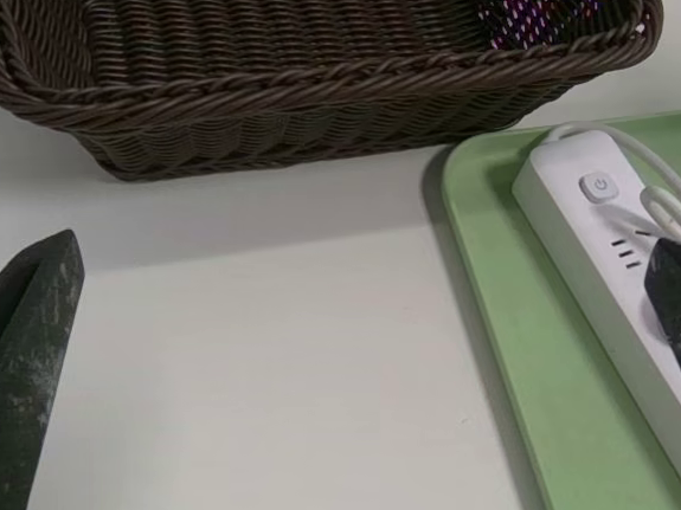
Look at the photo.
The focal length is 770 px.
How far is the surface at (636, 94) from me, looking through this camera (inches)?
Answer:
18
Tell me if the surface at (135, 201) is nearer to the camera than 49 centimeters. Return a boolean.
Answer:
true
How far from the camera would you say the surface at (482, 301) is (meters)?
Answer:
0.37
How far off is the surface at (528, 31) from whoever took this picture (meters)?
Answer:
0.43
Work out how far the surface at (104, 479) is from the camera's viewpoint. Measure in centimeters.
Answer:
32
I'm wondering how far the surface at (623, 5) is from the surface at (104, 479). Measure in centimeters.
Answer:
32
